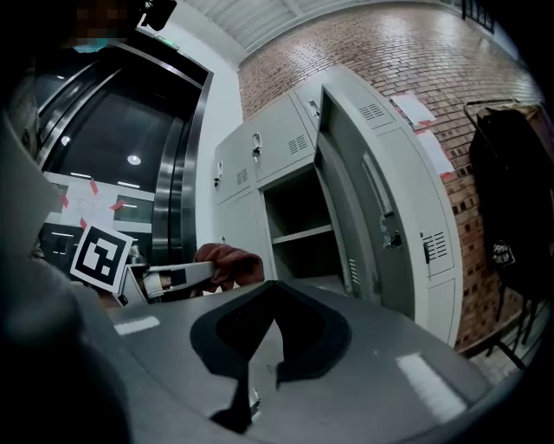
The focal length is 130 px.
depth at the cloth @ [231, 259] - 0.182 m
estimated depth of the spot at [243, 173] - 0.586 m
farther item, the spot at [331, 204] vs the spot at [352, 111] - The spot at [331, 204]
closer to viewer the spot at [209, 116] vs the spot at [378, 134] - The spot at [378, 134]
